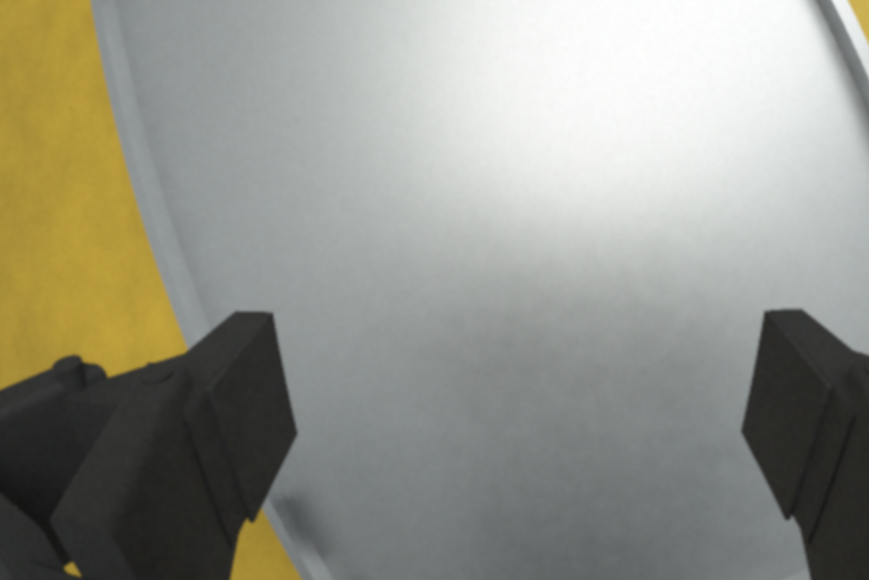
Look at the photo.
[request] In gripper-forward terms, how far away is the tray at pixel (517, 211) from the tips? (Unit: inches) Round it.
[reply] 3 in ahead.
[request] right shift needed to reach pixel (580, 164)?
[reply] Yes.
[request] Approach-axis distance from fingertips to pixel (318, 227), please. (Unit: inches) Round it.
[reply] I'd say 3 in.
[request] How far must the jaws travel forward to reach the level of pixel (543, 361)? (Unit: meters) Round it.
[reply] Estimated 0.07 m.
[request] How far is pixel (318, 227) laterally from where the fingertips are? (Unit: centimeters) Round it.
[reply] 6 cm left to line up with pixel (318, 227).
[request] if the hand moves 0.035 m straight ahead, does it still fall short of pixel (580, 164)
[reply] Yes.
